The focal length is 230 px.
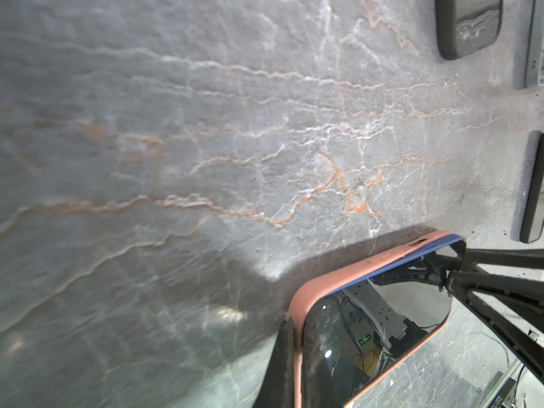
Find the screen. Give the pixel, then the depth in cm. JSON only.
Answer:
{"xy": [372, 328], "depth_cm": 11.8}

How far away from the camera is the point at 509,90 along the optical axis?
0.190 meters

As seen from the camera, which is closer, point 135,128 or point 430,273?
point 135,128

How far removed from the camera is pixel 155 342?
3.17 inches

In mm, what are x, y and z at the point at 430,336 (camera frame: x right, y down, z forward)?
(116, 91, 154)

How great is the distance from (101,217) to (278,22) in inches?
3.22

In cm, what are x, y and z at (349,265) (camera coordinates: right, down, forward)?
(4.2, 3.0, 11.6)

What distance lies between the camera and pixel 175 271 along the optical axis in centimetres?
8.0

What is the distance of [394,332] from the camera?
0.428ft

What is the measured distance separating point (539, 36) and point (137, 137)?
0.350 meters

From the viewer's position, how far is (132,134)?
6.9cm

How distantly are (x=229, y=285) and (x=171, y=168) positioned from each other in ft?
0.146

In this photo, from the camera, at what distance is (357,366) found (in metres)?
0.118

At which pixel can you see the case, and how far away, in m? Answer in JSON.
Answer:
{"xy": [318, 282], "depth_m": 0.103}

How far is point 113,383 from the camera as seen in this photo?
7.7 centimetres

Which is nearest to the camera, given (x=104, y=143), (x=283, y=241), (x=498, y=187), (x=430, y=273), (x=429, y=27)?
(x=104, y=143)

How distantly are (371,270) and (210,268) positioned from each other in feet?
0.253

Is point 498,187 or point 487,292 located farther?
point 498,187

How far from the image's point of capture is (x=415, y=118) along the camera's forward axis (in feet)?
0.417
